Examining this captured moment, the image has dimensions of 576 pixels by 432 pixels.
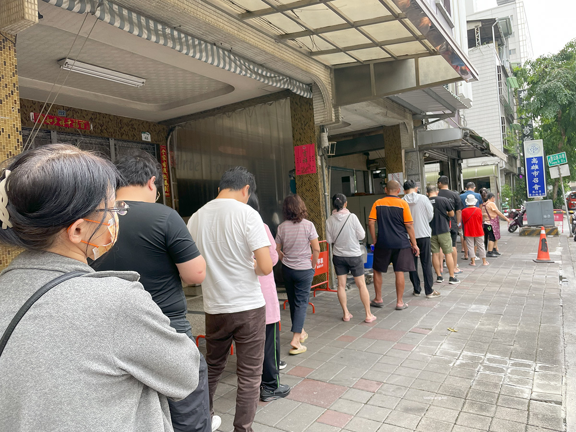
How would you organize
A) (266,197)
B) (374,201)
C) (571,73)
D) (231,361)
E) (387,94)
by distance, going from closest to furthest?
(231,361), (387,94), (266,197), (374,201), (571,73)

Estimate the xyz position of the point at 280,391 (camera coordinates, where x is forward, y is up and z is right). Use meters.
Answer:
(3.26, -1.45, -0.06)

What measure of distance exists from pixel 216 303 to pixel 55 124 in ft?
18.6

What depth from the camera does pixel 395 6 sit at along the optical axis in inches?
175

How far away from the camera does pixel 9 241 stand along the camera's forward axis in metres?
0.94

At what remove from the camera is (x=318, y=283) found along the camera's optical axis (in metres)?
6.75

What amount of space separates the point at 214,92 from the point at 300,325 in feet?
14.7

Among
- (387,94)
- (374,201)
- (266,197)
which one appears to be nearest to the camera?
(387,94)

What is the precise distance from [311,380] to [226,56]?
12.2 feet

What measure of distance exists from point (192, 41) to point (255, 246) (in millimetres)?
2823

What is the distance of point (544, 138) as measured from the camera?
66.4 feet

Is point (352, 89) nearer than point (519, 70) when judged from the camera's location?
Yes

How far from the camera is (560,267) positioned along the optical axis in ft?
26.9

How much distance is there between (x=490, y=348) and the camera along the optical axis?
4.11 m

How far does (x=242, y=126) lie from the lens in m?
7.55

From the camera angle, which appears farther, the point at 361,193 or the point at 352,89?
the point at 361,193

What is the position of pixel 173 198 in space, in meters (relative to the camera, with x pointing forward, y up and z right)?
(8.56, 0.39, -2.49)

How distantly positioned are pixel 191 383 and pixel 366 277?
6.74m

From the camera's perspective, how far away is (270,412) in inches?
120

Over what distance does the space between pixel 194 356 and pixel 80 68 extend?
16.7 feet

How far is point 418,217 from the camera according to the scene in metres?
6.33

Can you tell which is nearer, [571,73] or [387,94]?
[387,94]

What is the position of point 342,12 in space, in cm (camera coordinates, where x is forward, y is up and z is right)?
(456, 235, 63)
